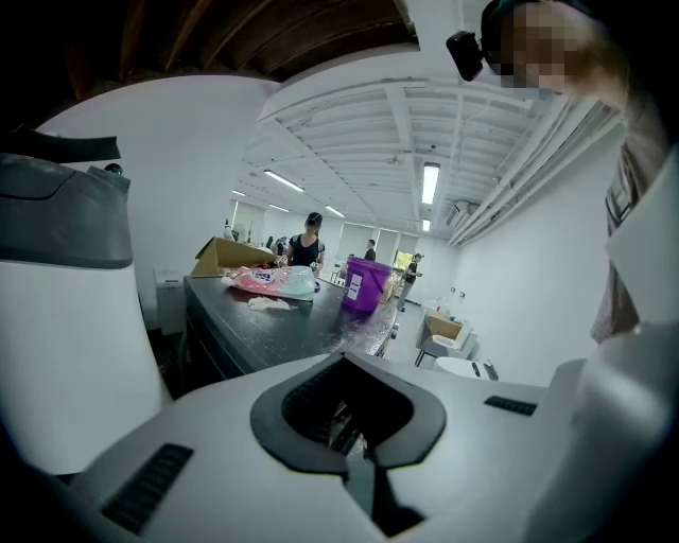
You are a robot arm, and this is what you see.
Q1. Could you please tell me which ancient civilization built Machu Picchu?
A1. Machu Picchu was built by the Inca civilization.

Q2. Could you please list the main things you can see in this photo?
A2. There is a dark table with a cardboard box, a plastic bag and a purple bucket on it, along with several people, ceiling lights and white robot parts.

Q3. From this vantage point, how far off is the brown box @ (x=225, y=256)? Tell me briefly.
A3. I'd say 0.859 m.

Q4. which one is more distant the pink bag @ (x=266, y=279) or the purple bucket @ (x=363, y=285)
Tell me briefly.
A4. Farther: the purple bucket

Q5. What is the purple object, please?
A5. It is a plastic bucket.

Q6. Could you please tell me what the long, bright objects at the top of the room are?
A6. They are ceiling lights.

